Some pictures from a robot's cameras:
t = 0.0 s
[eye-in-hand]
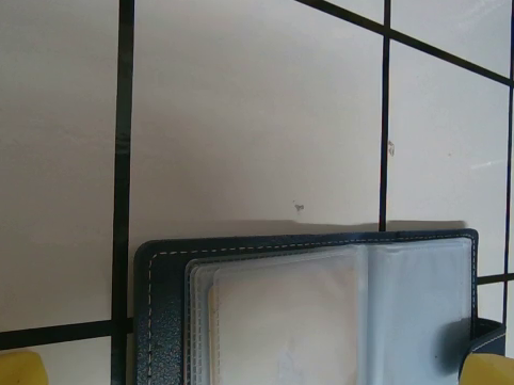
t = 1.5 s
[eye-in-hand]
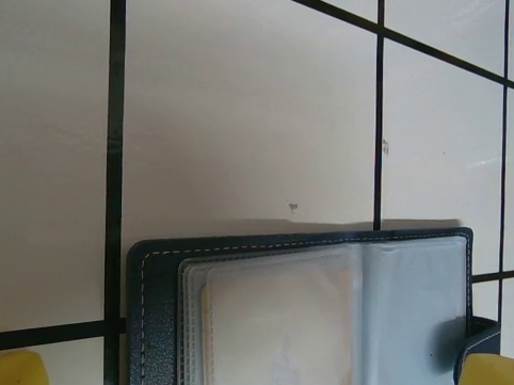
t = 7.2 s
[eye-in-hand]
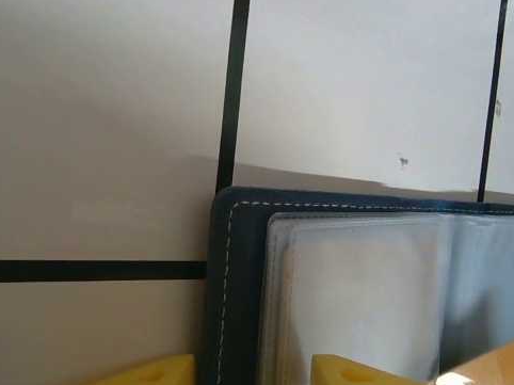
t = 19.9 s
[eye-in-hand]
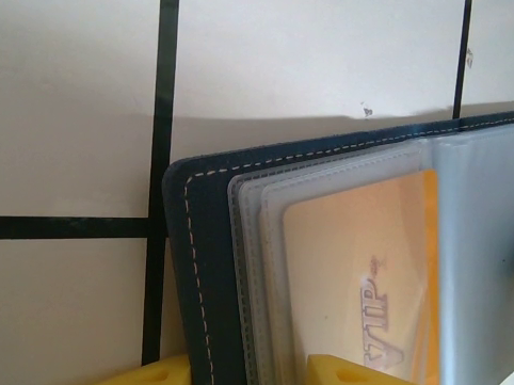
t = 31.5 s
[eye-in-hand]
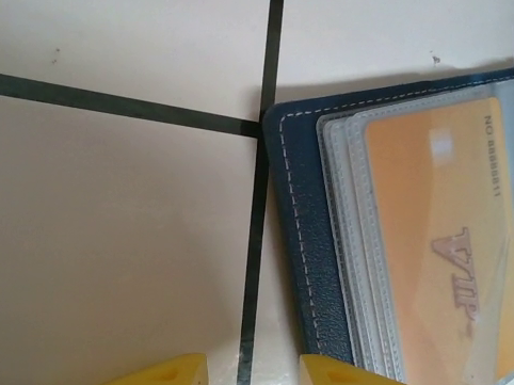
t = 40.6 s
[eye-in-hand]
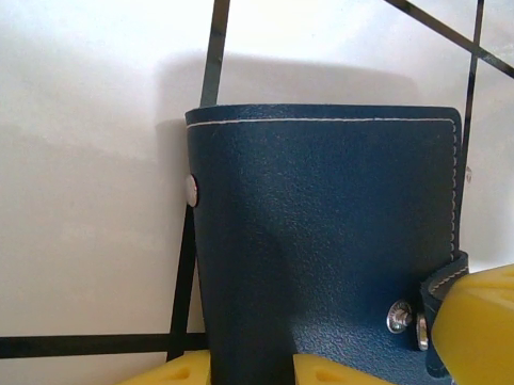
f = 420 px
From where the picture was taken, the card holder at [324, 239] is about 90 millimeters away.
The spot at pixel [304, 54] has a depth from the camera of 110 millimeters.
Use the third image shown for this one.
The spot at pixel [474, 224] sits 130 millimeters from the camera.
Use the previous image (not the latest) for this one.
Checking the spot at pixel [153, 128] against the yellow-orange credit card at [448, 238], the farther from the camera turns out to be the yellow-orange credit card at [448, 238].
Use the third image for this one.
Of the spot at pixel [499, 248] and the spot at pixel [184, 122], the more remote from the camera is the spot at pixel [499, 248].
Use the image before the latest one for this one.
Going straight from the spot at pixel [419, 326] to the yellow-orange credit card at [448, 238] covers 27 millimeters.
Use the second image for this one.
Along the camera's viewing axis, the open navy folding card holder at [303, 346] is 125 millimeters out.
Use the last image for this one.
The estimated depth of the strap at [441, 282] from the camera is 102 millimeters.
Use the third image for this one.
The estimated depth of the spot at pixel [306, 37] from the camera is 104 millimeters.
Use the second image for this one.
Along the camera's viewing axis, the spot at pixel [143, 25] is 110 millimeters out.
